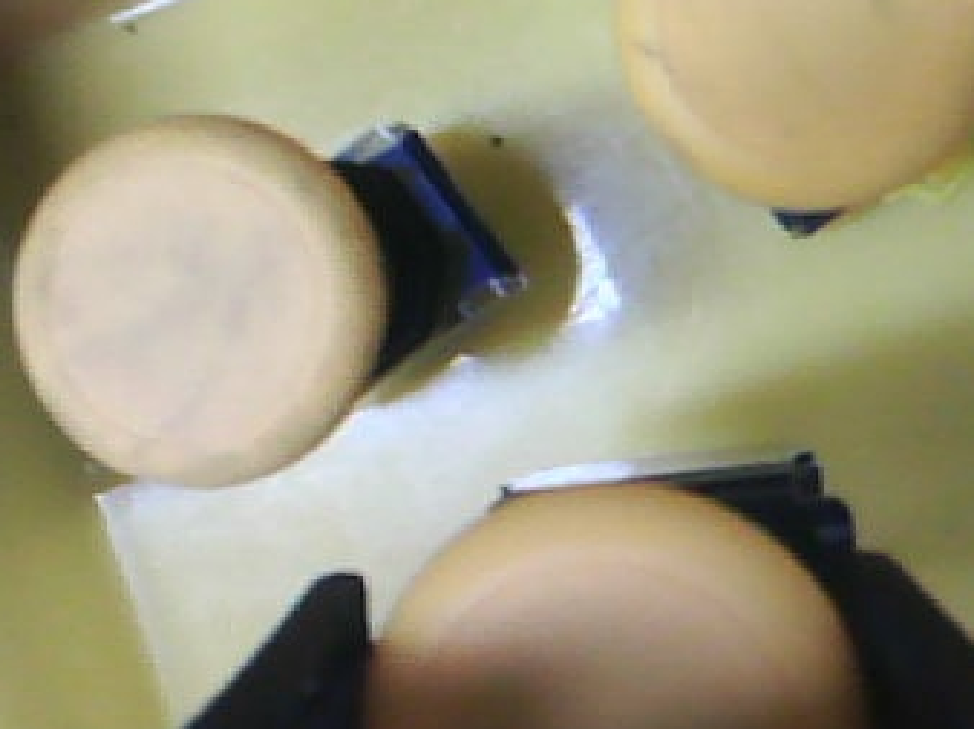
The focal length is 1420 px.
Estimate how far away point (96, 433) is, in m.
0.146
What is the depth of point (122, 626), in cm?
22.5
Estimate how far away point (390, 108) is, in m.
0.219
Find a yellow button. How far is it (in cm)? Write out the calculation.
Position in the image: (200, 263)
Edges: (15, 302), (387, 302)
Size in the image = 387 - 15 = 372 px
Real size ≈ 3.8 cm
Depth = focal length · real size / size in the image = 1420 · 3.8 / 372 = 14.5 cm
